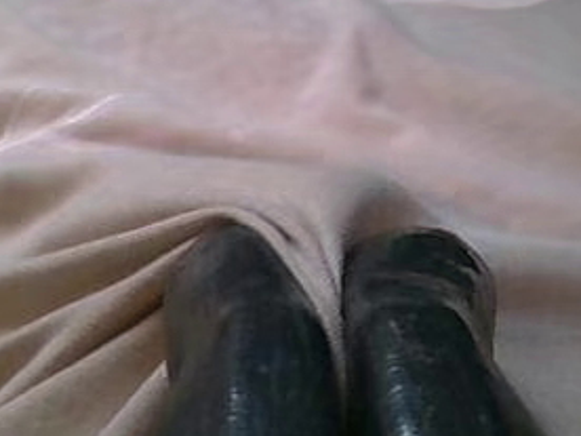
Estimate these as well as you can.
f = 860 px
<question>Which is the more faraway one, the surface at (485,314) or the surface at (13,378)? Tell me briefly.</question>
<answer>The surface at (13,378), by depth.</answer>
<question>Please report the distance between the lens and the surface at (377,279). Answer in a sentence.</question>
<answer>It's roughly 7.8 cm from the lens.</answer>
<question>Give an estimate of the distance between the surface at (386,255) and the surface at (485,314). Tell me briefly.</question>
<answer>Roughly 1.1 cm in a straight line.</answer>
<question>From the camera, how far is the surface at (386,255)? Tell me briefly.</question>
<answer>Around 8.2 cm.</answer>
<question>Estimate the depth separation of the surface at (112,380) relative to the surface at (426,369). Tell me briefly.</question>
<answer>4.6 cm, approximately.</answer>
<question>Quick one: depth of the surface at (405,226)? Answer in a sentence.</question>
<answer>I'd say 9.4 cm.</answer>
